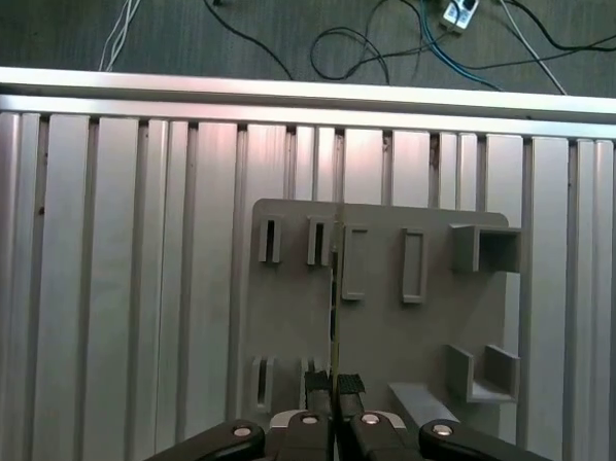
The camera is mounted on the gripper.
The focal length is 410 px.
What's the camera depth reading for the surface at 79,427? Answer: Somewhere near 32.0 centimeters.
depth of the grey plastic holder tray @ 298,322 Answer: Roughly 32.0 centimeters from the viewpoint.
Looking at this photo, what's the depth of the surface at 261,186? Answer: It's about 33.1 centimeters away.
In this picture, how far from the camera is the surface at 507,219? Answer: Close to 32.6 centimeters.
